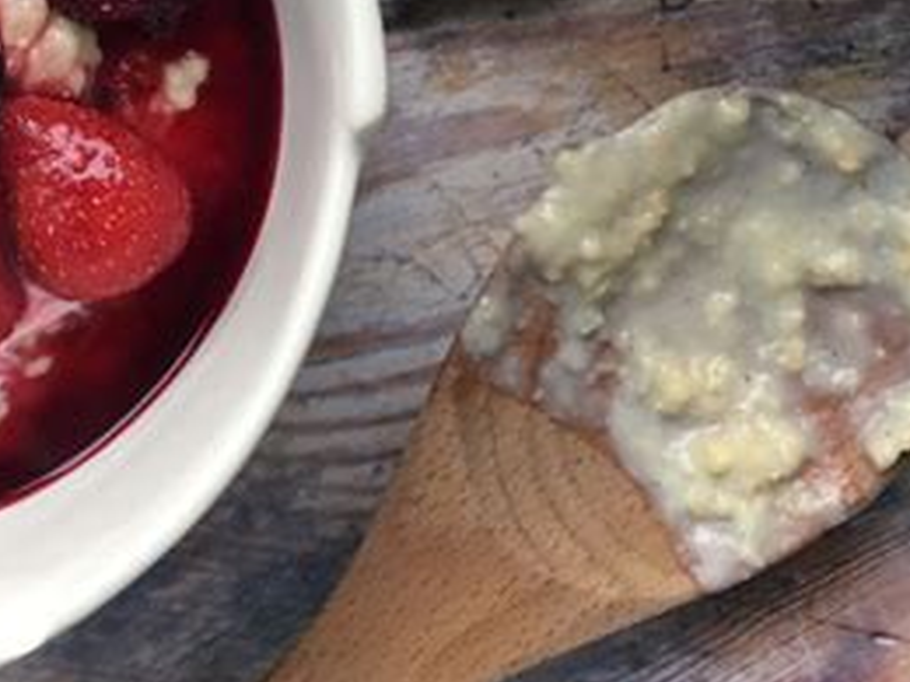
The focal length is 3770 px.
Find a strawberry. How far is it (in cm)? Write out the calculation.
Position in the image: (89, 201)
Endpoints: (8, 103), (152, 278)
Size in the image = sqrt((152 - 8)**2 + (278 - 103)**2) = 227 px
Physical size ~ 2.7 cm
Distance from the camera = focal length * physical size / size in the image = 3770 * 2.7 / 227 = 44.8 cm
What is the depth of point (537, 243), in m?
0.488
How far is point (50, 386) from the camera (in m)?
0.462
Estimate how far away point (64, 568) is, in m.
0.441
